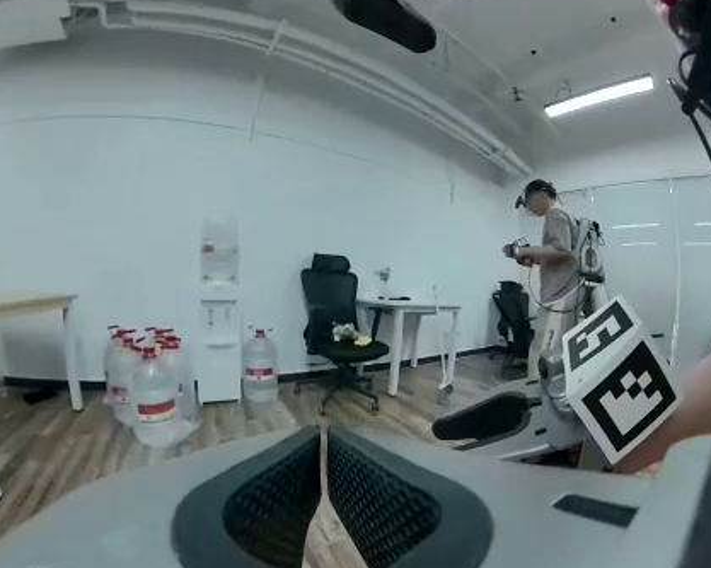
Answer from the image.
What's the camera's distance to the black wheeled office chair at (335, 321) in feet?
7 ft

